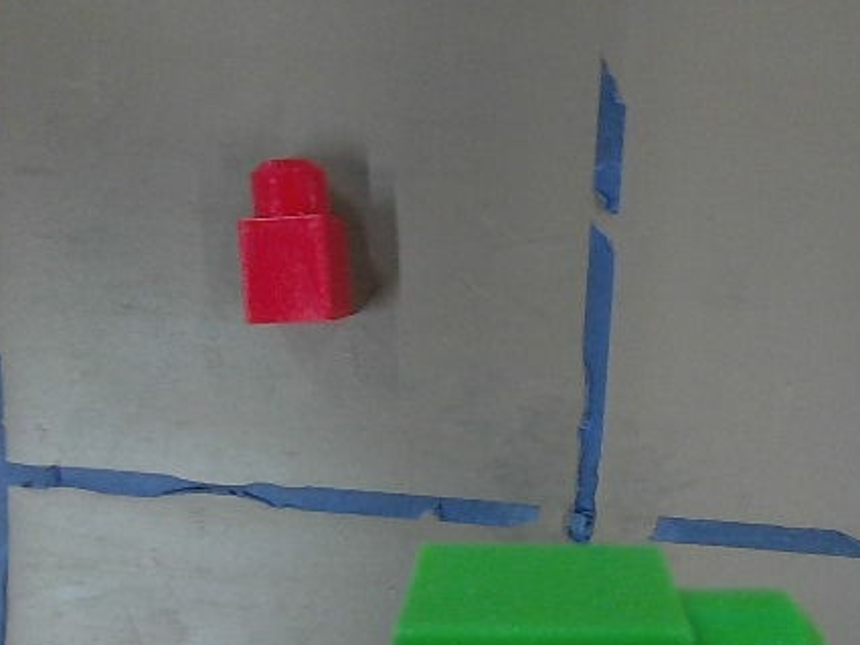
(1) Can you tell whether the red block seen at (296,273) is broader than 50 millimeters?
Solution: No
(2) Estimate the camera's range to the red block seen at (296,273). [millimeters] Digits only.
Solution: 330
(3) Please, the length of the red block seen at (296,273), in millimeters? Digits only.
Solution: 56
